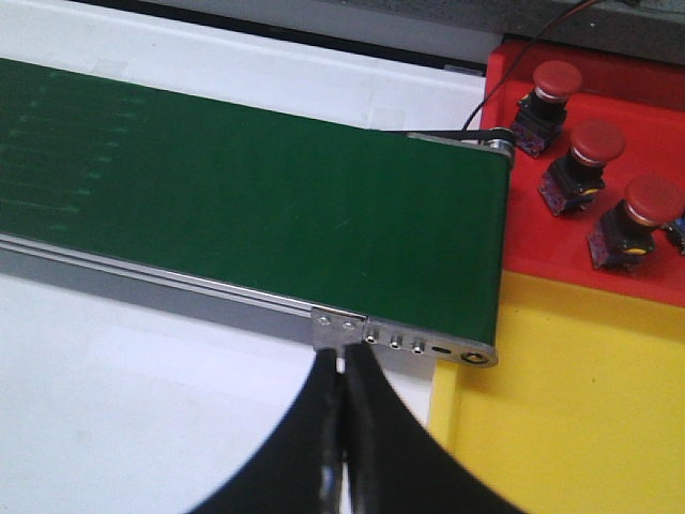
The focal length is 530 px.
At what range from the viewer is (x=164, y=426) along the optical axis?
1.142ft

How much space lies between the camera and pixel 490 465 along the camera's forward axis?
336 millimetres

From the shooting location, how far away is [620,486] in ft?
1.081

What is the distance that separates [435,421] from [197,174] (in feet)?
0.746

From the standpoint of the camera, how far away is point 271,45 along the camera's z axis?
0.549 meters

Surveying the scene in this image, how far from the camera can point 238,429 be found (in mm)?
348

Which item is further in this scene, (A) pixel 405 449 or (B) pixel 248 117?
(B) pixel 248 117

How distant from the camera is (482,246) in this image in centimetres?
34.3

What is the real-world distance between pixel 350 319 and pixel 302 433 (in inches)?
9.44

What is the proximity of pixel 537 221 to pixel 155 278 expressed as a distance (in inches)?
11.85

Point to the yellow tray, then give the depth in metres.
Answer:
(578, 408), 0.355 metres

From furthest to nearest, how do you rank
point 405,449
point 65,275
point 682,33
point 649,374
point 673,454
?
point 682,33 → point 65,275 → point 649,374 → point 673,454 → point 405,449

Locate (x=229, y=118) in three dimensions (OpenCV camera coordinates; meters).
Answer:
(-0.082, -0.094, 0.395)

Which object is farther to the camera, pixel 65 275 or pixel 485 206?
pixel 65 275

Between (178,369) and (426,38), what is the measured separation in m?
0.387

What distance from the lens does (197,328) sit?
384 mm

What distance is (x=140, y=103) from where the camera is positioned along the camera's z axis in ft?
1.313

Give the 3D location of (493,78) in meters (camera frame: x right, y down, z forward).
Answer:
(0.141, -0.152, 0.485)
